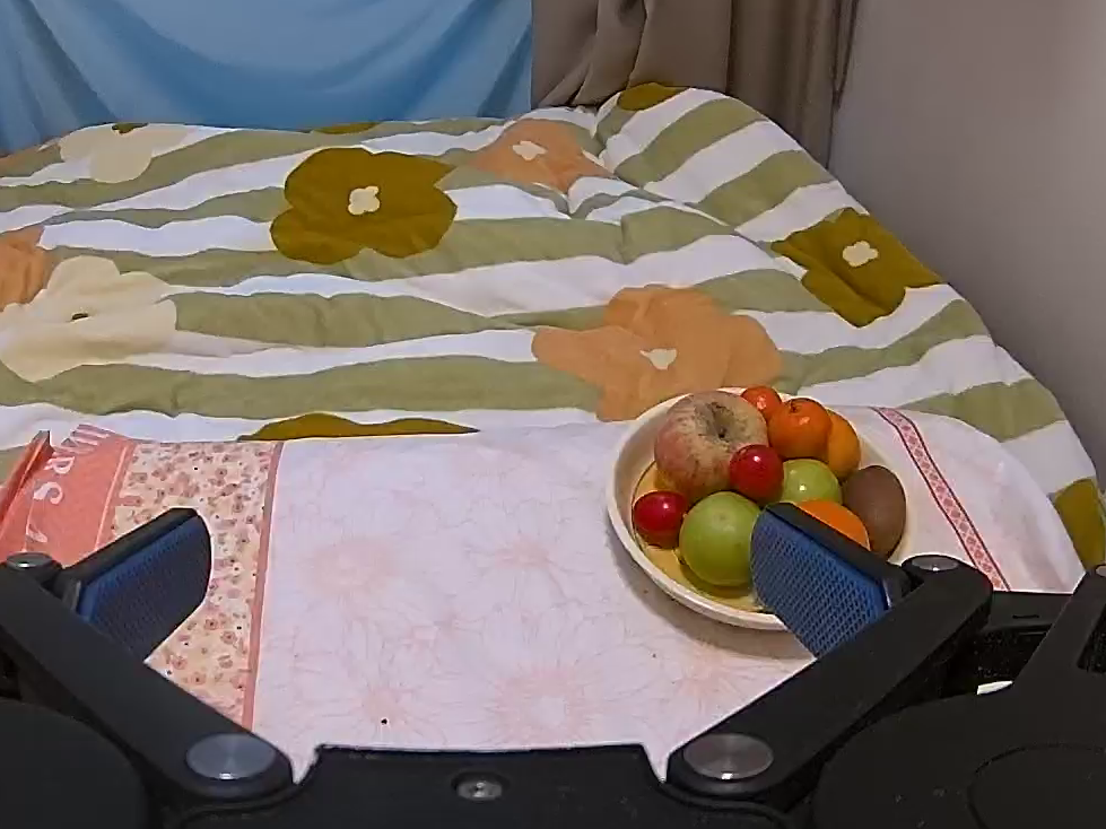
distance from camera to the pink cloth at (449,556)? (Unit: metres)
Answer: 0.493 metres.
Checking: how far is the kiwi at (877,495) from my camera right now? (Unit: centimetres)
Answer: 46.4 centimetres.
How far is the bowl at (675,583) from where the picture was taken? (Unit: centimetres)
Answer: 43.2 centimetres.
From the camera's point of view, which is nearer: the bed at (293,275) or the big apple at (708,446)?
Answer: The big apple.
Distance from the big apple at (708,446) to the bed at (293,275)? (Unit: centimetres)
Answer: 70.3 centimetres.
